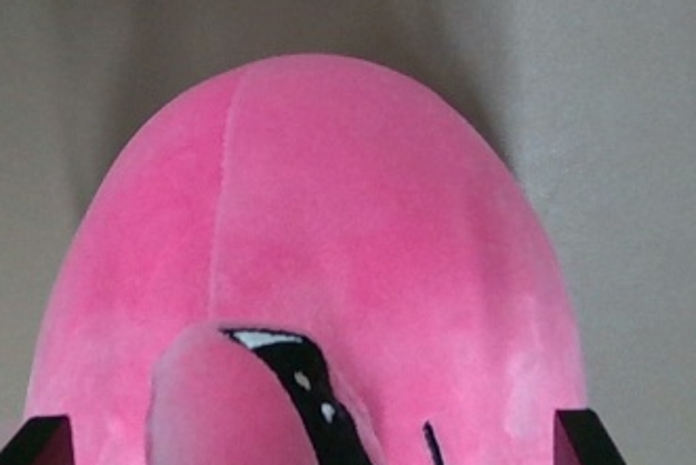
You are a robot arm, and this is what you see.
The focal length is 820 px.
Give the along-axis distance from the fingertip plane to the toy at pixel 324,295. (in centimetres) 1.1 cm
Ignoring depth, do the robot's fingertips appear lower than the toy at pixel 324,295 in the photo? yes
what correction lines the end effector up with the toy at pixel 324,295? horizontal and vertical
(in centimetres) 0.2 cm to the right and 2.4 cm up
